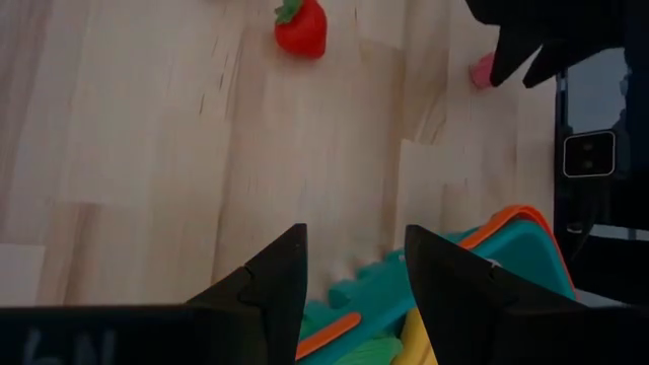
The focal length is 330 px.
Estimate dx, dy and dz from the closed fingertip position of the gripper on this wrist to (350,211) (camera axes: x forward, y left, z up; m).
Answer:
(0.151, -0.008, -0.001)

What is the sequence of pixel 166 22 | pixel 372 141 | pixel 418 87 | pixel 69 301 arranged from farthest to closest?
pixel 418 87
pixel 372 141
pixel 166 22
pixel 69 301

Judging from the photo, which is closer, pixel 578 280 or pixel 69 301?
pixel 69 301

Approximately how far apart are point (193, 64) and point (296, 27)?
2.97 inches

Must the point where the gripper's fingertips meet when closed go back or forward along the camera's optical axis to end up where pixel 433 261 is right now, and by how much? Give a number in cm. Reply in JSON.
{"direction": "back", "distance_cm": 2.7}

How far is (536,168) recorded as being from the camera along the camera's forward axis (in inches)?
13.49

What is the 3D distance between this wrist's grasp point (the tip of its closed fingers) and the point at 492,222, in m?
0.125

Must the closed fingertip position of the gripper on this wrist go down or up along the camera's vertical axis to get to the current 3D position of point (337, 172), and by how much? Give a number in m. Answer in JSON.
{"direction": "up", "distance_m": 0.029}

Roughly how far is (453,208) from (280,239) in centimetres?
24.3

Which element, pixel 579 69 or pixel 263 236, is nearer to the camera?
pixel 263 236

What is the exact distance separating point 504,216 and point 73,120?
26.8cm

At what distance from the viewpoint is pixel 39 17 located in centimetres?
19.5

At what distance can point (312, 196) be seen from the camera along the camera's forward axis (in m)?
0.250

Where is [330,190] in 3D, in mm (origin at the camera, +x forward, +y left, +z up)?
(255, -3, -3)

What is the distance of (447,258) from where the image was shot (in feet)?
0.259

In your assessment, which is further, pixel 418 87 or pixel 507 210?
pixel 418 87

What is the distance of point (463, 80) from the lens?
1.027 feet

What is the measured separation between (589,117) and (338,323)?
380 mm

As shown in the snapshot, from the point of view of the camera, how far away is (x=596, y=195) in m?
0.321

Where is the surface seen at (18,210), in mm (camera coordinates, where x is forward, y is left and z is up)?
(185, 175, -14)

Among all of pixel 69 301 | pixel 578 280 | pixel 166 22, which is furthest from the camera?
pixel 578 280

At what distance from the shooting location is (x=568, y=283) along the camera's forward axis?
8.67 inches

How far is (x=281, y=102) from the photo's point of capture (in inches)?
9.68

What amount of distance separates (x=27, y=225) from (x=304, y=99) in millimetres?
190

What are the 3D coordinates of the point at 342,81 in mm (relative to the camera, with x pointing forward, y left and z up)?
(266, -12, 84)

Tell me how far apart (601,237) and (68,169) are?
0.457 meters

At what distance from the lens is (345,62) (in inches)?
10.54
